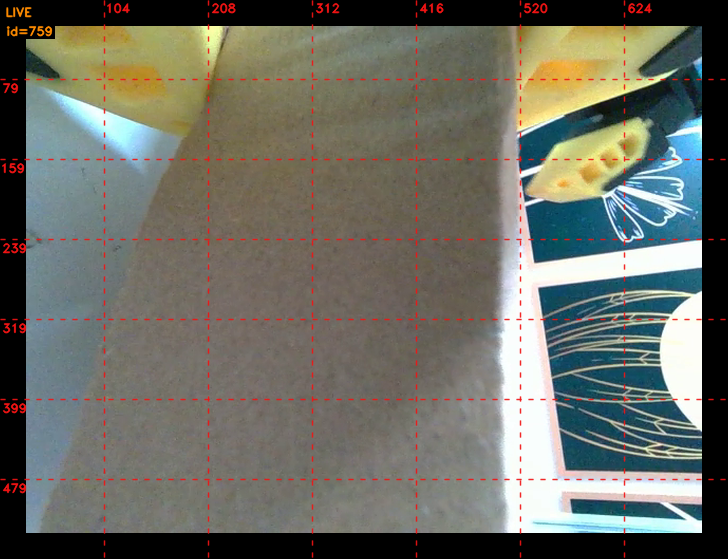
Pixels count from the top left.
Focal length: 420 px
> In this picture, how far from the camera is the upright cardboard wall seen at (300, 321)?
48 mm.
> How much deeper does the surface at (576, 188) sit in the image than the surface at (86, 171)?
137 mm.
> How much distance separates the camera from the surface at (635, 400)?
657 mm.
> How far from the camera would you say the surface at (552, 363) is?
702 mm.
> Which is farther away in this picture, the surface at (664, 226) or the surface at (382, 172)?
The surface at (664, 226).
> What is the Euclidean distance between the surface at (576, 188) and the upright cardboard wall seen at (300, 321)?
224 mm.
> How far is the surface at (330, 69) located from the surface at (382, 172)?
23 mm.
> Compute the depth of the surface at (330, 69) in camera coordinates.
64 mm.
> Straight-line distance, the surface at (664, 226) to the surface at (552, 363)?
283 mm.
